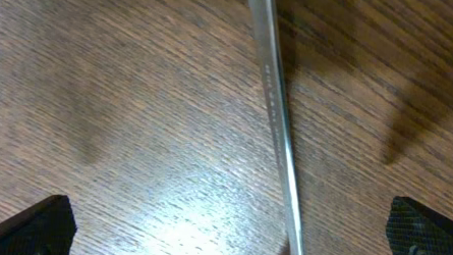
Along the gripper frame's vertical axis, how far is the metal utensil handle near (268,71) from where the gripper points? 0.036 meters up
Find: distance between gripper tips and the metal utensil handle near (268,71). 0.043 meters
